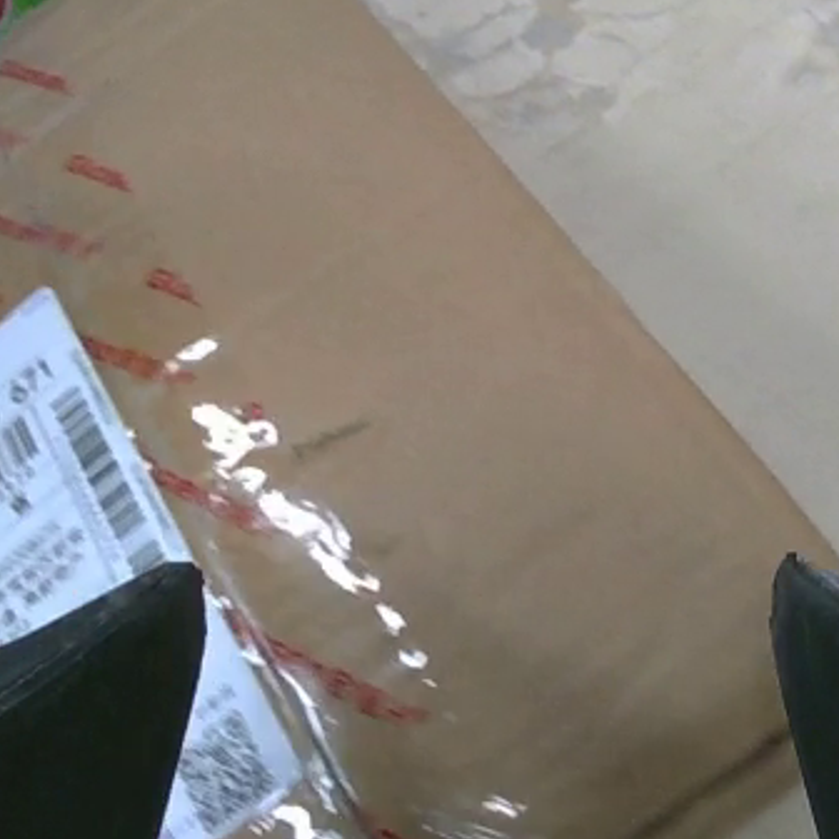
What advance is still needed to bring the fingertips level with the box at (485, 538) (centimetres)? I'd say 2.1 centimetres.
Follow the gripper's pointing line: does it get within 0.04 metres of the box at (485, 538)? Yes.
